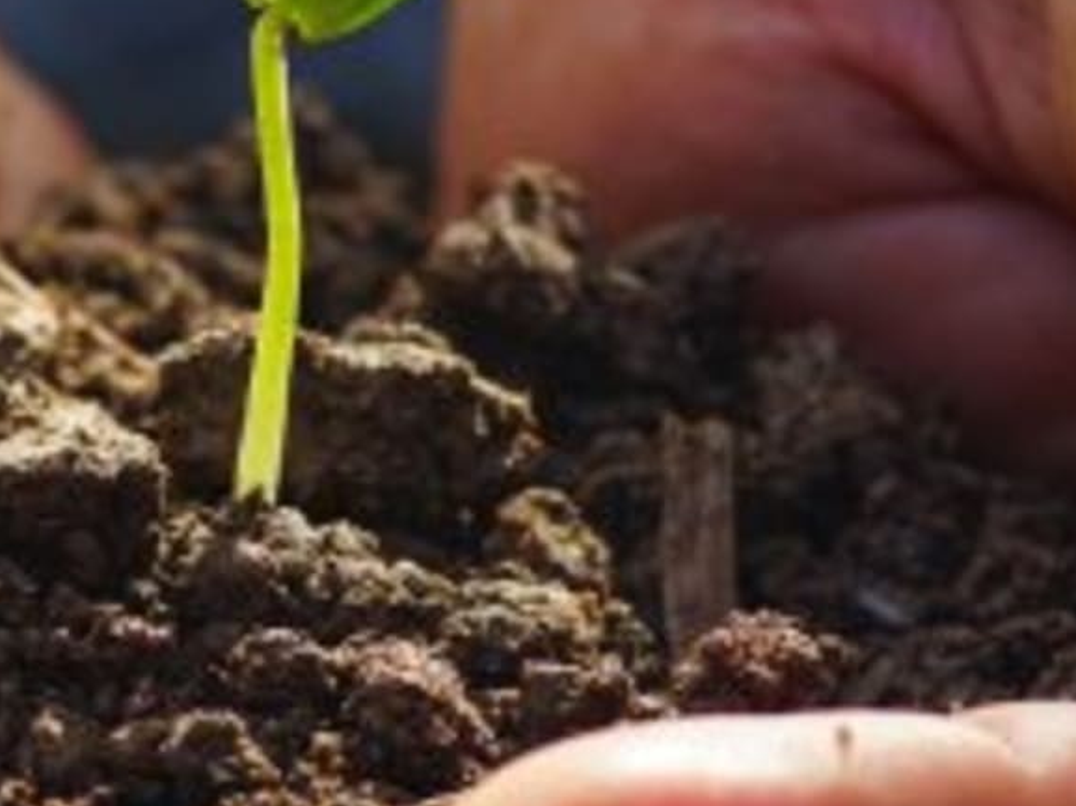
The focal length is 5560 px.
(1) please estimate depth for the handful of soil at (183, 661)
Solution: 30.2 cm
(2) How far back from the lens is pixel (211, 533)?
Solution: 30.8 cm
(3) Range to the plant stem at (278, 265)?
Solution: 31.0 cm
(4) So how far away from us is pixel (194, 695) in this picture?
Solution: 30.0 cm
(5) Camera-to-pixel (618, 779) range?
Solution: 27.3 cm
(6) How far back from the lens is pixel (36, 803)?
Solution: 29.4 cm
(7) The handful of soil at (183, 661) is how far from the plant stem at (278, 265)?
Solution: 2.3 cm
